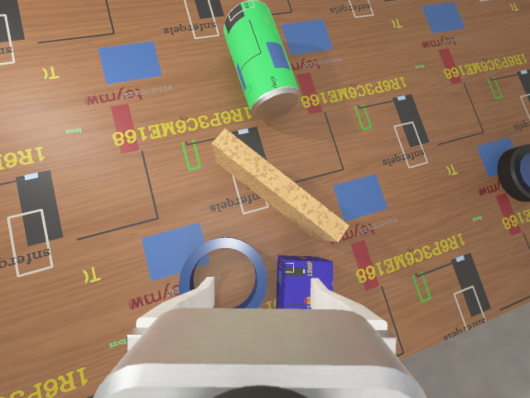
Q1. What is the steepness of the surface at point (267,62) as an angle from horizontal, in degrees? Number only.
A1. 8

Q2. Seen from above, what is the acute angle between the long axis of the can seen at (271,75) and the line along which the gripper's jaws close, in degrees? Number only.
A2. 71

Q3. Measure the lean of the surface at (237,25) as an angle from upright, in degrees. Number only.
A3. 49

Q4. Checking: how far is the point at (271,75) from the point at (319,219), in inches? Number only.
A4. 6.7

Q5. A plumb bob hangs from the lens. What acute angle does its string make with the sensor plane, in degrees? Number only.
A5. 79

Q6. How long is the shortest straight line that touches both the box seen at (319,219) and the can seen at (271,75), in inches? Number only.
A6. 2.0

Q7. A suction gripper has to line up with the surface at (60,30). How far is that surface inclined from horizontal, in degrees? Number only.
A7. 0

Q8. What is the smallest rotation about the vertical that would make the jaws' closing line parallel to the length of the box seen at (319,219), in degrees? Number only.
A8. 36

